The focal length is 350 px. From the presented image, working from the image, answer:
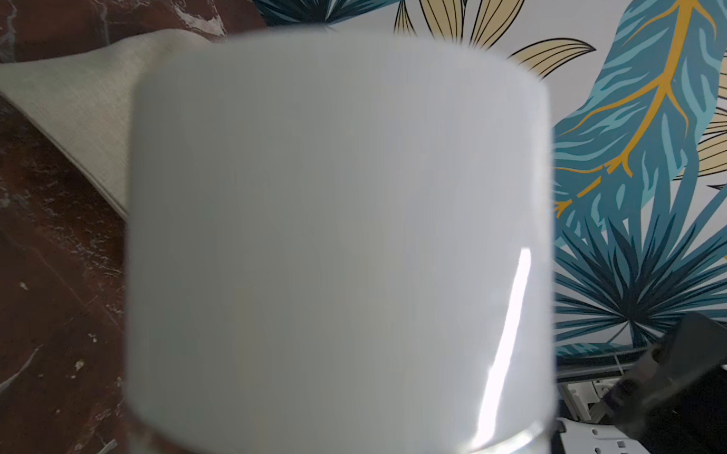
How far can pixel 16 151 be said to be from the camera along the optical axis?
199 millimetres

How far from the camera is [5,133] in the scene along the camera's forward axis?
19.7 cm

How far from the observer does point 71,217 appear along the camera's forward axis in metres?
0.212

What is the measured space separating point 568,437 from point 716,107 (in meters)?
0.429

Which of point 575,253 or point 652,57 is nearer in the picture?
point 652,57

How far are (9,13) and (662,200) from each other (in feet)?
2.518

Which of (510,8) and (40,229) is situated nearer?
(40,229)

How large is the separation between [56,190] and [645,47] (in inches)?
24.76

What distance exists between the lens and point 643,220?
0.588 m

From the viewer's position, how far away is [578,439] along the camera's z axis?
402 millimetres

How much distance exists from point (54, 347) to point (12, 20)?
206 millimetres

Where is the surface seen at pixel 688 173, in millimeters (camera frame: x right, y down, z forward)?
(452, -70, 539)

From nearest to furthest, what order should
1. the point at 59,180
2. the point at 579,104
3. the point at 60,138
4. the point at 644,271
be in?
the point at 60,138 → the point at 59,180 → the point at 579,104 → the point at 644,271

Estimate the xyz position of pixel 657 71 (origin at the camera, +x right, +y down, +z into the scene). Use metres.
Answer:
(0.367, -0.183, 0.483)

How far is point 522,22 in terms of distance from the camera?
48.5 centimetres

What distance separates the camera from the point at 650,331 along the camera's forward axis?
2.271ft

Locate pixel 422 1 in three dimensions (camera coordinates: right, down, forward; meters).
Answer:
(0.078, -0.288, 0.496)

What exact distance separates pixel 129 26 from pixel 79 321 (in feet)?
0.797

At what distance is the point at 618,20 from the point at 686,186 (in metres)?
0.251

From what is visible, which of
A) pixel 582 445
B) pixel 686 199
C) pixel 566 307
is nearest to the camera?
pixel 582 445

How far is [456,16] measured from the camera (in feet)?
1.629

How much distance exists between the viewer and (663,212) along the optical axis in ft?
1.892

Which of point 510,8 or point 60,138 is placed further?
point 510,8
